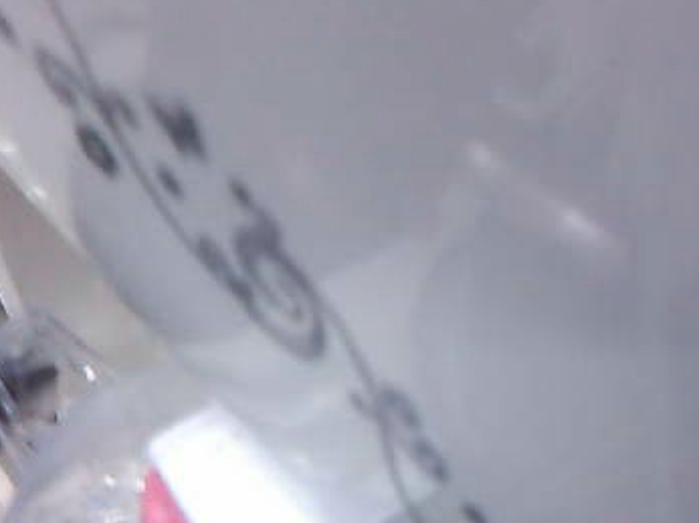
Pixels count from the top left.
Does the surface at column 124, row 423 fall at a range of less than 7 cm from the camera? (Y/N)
N
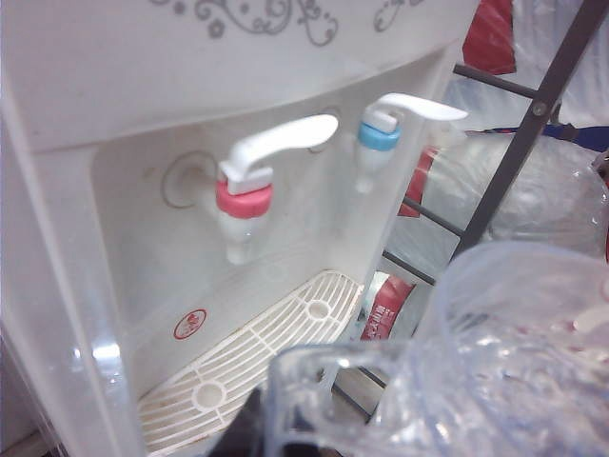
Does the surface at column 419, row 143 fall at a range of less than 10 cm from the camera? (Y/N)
N
